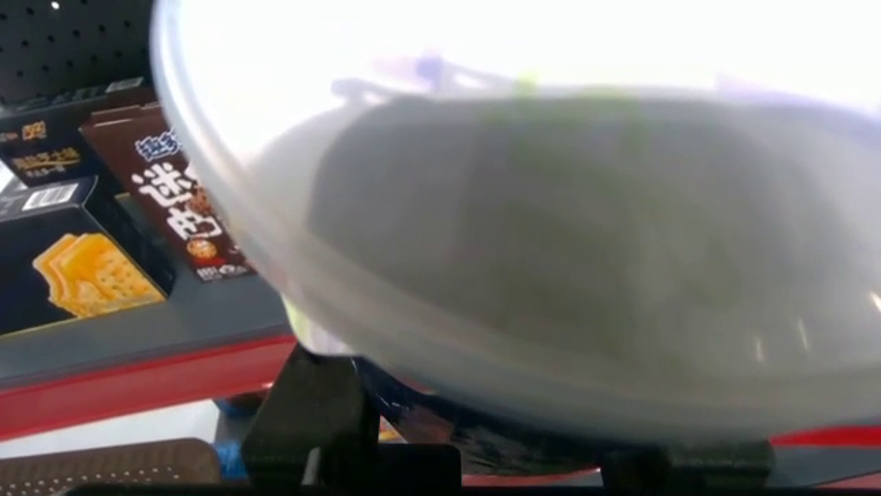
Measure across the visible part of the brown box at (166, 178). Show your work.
Actual size ≈ 14.2 cm
Opposite edges: (113, 110), (241, 274)
Size in the image = √((241 − 113)² + (274 − 110)²) = 208 px
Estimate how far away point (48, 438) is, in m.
0.33
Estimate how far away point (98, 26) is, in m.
0.41
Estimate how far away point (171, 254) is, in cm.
36.9
